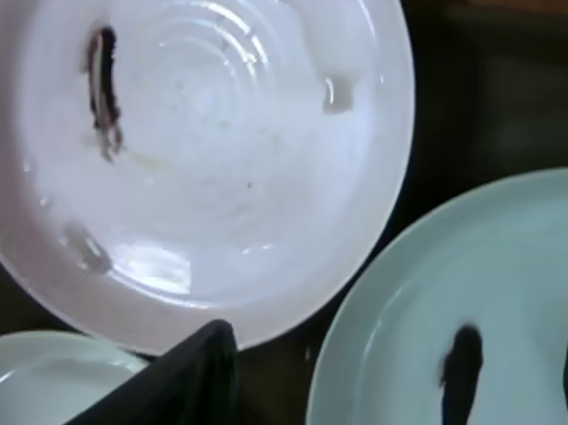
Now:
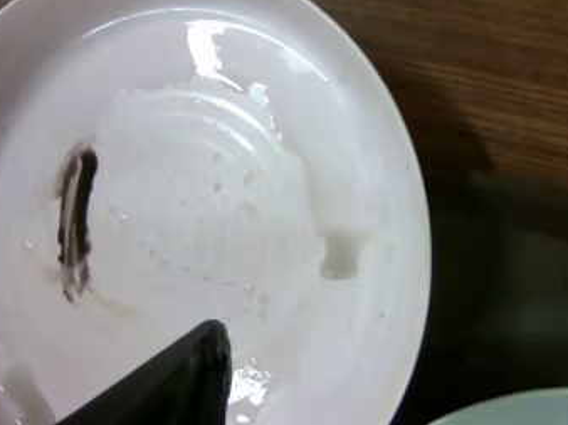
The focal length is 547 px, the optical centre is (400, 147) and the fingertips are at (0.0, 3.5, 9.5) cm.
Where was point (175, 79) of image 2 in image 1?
out of view
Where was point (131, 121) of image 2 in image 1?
out of view
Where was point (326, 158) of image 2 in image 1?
[319, 8]
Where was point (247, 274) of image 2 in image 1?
[260, 118]
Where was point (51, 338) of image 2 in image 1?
[98, 194]
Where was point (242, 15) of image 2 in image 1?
out of view
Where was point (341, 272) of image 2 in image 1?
[340, 107]
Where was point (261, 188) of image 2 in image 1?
[263, 42]
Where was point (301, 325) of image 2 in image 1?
[309, 156]
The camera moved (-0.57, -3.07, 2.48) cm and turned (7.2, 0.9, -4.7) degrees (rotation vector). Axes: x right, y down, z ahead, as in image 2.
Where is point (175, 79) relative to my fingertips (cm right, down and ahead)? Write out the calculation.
In image 1: out of view, so can't triangulate
Depth by eye ≈ 18.5 cm
Right of the camera = (x - centre x) × depth / focal length = (175 - 400) × 18.5 / 547 = -7.6 cm
Down from the camera = (y - centre y) × depth / focal length = (79 - 147) × 18.5 / 547 = -2.3 cm
From the fingertips = (right, down, depth) - fingertips = (-7.6, -2.3, 18.5) - (0.0, 3.5, 9.5) = (-7.6, -5.8, 9.0) cm
Would closing now pinch that exact spot? no
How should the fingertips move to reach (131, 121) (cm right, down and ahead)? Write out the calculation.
In image 1: out of view, so can't triangulate
Depth by eye ≈ 18.8 cm
Right of the camera = (x - centre x) × depth / focal length = (131 - 400) × 18.8 / 547 = -9.2 cm
Down from the camera = (y - centre y) × depth / focal length = (121 - 147) × 18.8 / 547 = -0.9 cm
From the fingertips = (right, down, depth) - fingertips = (-9.2, -0.9, 18.8) - (0.0, 3.5, 9.5) = (-9.2, -4.4, 9.3) cm
Would closing now pinch that exact spot? no
